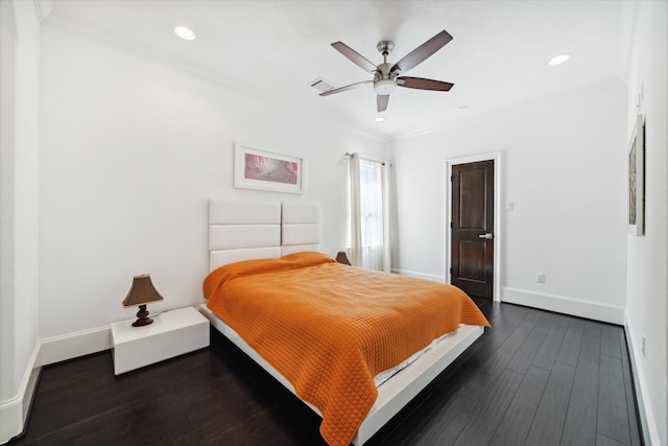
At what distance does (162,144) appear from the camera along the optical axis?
2.64 m

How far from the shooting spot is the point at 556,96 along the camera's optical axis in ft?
11.0

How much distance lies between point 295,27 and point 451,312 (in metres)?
2.63

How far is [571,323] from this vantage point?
301cm

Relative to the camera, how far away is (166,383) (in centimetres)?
191

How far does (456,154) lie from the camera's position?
4297mm

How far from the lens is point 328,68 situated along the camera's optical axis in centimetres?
282

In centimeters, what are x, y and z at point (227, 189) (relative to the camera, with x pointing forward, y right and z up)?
(308, -122, 38)

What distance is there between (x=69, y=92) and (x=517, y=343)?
4.47 m

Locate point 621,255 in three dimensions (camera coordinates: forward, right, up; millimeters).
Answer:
(2961, 3162, -356)

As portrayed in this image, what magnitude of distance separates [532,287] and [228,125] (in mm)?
4343

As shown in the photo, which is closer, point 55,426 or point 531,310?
point 55,426

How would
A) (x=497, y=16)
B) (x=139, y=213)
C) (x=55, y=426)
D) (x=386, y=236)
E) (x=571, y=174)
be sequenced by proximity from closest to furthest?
(x=55, y=426) → (x=497, y=16) → (x=139, y=213) → (x=571, y=174) → (x=386, y=236)

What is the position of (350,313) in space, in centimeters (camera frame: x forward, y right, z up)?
(164, 10, -55)

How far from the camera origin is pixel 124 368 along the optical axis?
78.5 inches

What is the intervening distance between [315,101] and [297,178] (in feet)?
3.53

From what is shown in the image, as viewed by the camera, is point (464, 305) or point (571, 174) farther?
point (571, 174)

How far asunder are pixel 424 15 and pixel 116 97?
106 inches

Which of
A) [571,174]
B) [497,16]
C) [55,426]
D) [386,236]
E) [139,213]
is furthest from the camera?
[386,236]

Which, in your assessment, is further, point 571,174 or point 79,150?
point 571,174

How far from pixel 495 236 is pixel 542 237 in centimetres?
54

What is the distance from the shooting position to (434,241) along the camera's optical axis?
4.57 m

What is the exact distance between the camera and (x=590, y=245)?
10.3ft
